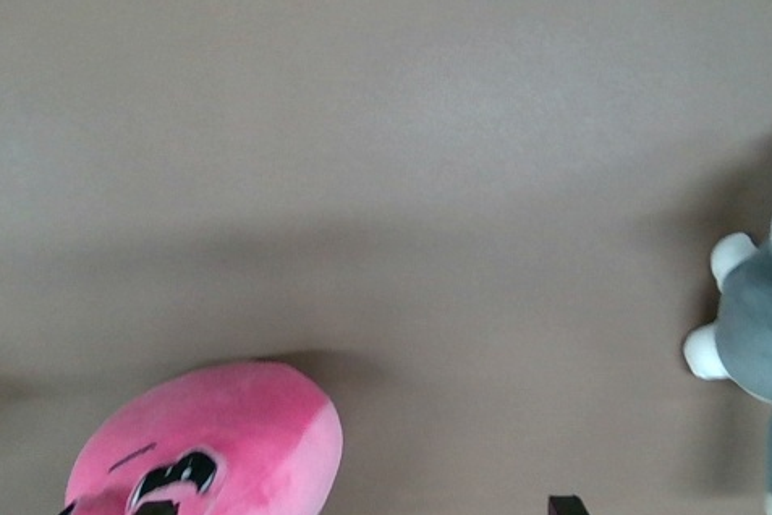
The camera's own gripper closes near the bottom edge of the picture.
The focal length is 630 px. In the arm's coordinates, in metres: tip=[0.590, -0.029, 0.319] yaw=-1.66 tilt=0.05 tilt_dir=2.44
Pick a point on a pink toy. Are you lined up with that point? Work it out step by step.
Pink toy: pixel (237, 444)
Going straight down, the gripper lands at: (399, 291)
Offset right in the image ≈ -0.093 m
Offset up in the image ≈ -0.068 m
Image right, in the arm's axes = (cos(yaw), sin(yaw)) = (cos(-1.66), sin(-1.66)) = (-0.089, -0.996)
Image up, in the arm's axes = (-sin(yaw), cos(yaw)) = (0.996, -0.089)
Move = offset right * image right + offset up * image up = -0.093 * (-0.089, -0.996) + (-0.068) * (0.996, -0.089) = (-0.059, 0.099) m
Target = tip + move = (0.590, -0.029) + (-0.059, 0.099) = (0.531, 0.070) m
Distance to move = sqrt((-0.059)^2 + 0.099^2) = 0.115 m
Lined up (within 0.02 m)? 0.115 >= 0.02, so no
